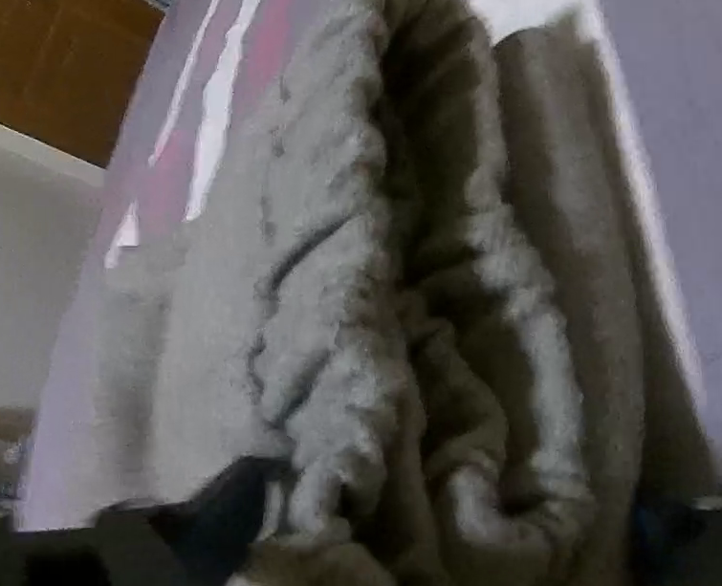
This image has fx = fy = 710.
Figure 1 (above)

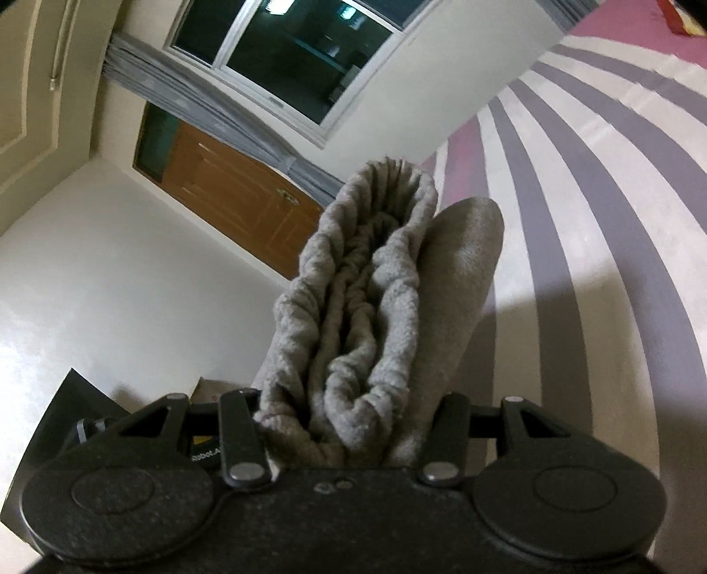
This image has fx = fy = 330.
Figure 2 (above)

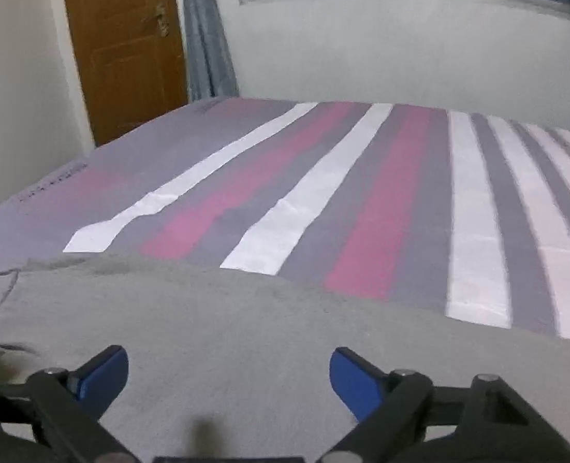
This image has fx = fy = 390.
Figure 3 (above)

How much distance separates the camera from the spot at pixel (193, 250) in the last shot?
399 millimeters.
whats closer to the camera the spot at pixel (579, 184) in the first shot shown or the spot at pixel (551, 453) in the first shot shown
The spot at pixel (551, 453) in the first shot shown.
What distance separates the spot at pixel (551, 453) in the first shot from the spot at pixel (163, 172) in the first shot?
551 millimeters.
